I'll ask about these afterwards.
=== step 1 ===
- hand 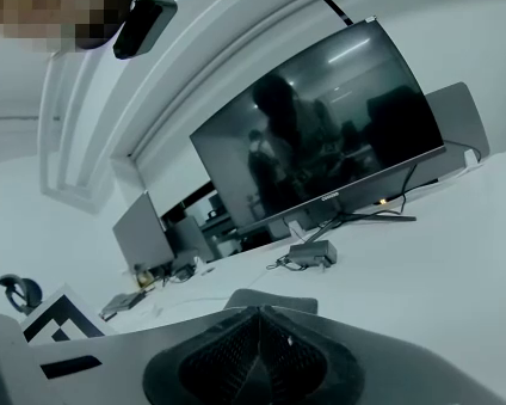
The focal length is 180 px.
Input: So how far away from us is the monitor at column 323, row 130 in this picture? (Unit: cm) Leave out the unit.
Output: 39.5
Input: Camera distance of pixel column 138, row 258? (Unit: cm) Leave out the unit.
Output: 97.0
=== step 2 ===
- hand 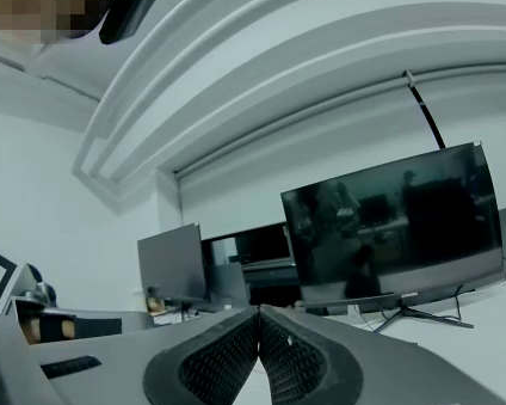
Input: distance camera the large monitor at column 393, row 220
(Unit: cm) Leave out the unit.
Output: 38.2
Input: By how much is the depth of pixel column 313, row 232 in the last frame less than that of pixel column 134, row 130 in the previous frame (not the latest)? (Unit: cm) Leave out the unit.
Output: 65.0
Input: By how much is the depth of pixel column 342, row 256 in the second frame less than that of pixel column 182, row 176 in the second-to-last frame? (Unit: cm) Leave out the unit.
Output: 74.3
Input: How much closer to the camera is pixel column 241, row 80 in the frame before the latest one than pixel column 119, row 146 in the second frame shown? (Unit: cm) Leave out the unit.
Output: 54.2
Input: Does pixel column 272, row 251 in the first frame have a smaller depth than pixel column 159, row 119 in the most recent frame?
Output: yes
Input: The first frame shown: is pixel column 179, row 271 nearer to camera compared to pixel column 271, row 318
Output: no
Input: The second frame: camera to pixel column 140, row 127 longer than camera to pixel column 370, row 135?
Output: yes
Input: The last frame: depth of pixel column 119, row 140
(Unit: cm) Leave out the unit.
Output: 118.9
